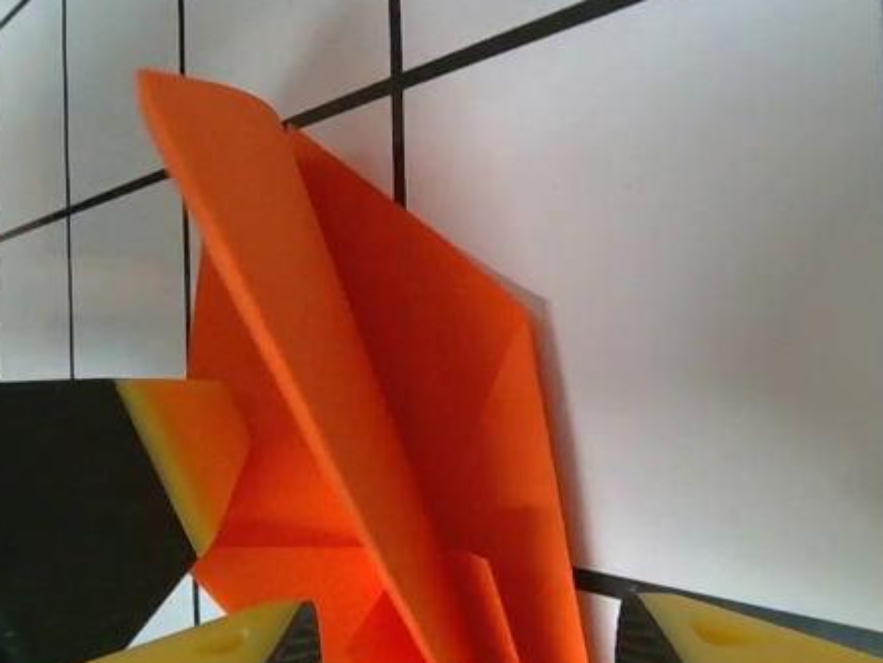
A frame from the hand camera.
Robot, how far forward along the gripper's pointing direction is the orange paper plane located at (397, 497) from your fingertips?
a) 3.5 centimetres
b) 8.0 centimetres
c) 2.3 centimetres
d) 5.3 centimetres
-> d) 5.3 centimetres
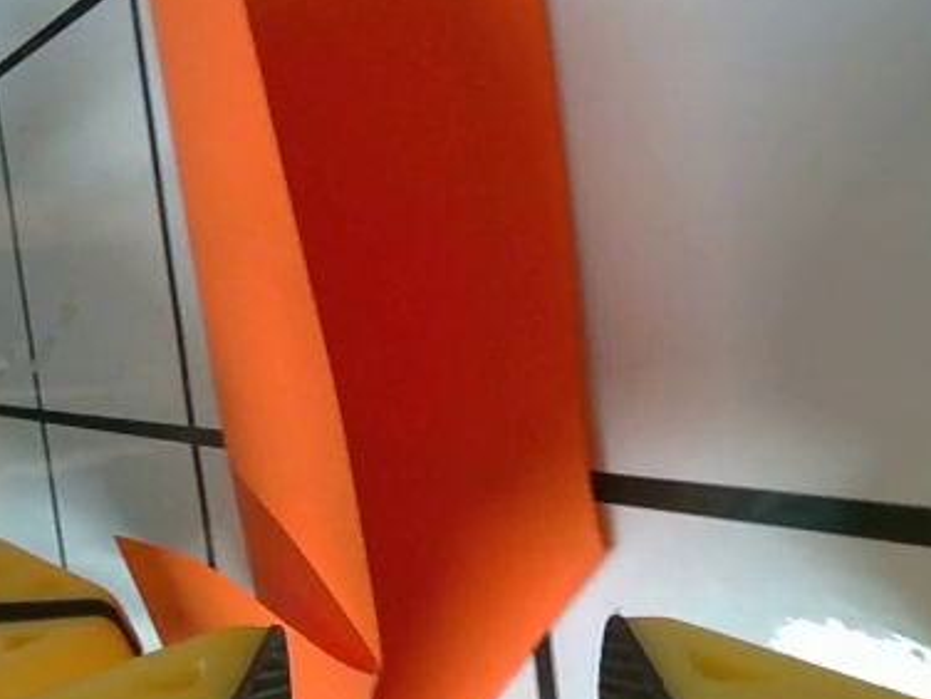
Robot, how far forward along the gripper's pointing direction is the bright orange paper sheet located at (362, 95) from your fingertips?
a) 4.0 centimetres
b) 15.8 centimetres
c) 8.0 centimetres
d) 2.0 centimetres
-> c) 8.0 centimetres
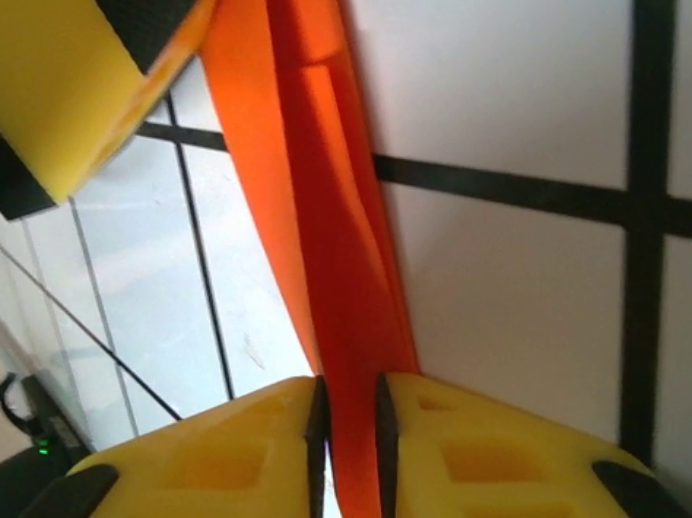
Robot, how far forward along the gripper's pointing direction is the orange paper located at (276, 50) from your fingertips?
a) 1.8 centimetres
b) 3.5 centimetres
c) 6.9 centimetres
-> a) 1.8 centimetres
